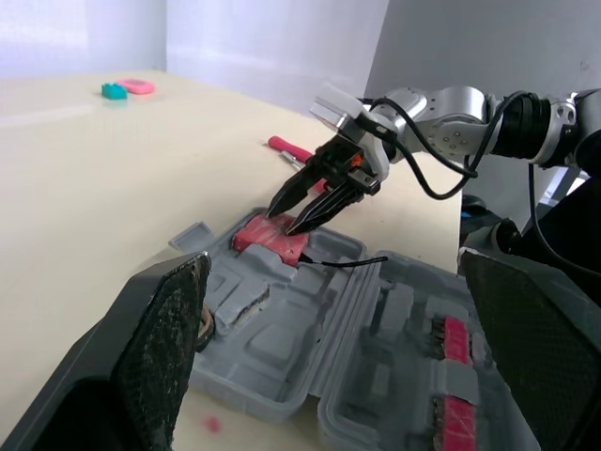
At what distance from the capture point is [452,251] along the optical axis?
39.9 centimetres

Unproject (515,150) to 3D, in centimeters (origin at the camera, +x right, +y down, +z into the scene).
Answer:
(20.5, -7.5, 35.3)

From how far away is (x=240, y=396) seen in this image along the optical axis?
8.00 inches

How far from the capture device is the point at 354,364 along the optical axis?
0.236m

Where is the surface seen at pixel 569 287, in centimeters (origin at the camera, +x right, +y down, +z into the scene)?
(5.1, 1.2, 7.0)

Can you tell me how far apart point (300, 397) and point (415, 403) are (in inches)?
2.74

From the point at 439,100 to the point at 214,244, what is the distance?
0.254 m

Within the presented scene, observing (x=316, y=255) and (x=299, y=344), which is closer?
(x=299, y=344)

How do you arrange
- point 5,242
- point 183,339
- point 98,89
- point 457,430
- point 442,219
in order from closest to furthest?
point 183,339 → point 457,430 → point 5,242 → point 442,219 → point 98,89

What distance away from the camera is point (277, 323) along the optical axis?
9.94 inches

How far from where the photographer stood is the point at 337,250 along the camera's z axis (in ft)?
1.130

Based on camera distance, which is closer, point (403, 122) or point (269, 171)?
point (403, 122)

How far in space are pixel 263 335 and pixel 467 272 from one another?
169 millimetres

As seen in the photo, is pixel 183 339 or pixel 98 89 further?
pixel 98 89

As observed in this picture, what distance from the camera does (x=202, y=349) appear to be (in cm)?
22.3

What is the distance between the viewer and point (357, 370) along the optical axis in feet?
0.760

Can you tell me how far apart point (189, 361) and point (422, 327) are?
226mm

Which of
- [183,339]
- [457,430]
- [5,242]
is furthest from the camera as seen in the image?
[5,242]

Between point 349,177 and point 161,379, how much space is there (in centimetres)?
28.8

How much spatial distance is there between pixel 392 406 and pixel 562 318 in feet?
0.566

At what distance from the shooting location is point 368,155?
334 millimetres

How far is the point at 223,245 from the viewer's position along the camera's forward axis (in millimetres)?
318

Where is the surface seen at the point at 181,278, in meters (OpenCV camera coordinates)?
(-0.027, 0.011, 0.081)
